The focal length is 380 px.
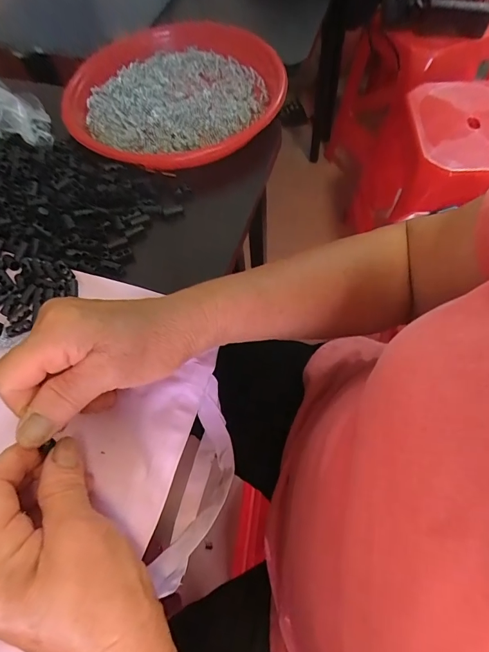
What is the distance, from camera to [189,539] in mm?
327

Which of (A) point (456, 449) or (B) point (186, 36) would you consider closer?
(A) point (456, 449)

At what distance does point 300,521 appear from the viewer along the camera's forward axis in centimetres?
30.6

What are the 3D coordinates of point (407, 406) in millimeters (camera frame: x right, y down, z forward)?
(88, 43, 206)

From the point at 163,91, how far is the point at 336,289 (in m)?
0.32

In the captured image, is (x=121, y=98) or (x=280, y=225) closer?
(x=121, y=98)

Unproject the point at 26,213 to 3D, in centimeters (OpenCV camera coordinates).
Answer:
(-19.7, -10.2, 34.6)

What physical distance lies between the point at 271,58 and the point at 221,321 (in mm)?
327

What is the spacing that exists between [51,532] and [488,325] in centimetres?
23.5

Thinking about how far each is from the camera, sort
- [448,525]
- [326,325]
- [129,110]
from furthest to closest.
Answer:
[129,110] → [326,325] → [448,525]

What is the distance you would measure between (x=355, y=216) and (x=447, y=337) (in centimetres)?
153.3

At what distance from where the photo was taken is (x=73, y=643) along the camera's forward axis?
0.537ft

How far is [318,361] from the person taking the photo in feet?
1.44

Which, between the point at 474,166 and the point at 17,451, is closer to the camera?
the point at 17,451

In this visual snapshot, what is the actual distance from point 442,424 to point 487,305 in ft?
0.23

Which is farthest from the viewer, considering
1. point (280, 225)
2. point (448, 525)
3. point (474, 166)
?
point (280, 225)

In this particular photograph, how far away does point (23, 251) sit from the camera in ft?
1.08

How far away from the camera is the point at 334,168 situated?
4.636 feet

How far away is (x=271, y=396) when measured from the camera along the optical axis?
503 millimetres

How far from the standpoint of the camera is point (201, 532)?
328mm

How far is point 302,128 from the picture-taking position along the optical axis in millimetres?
1555

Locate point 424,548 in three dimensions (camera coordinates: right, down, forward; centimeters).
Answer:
(7.9, 9.7, 16.8)

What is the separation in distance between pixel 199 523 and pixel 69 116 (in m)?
0.41
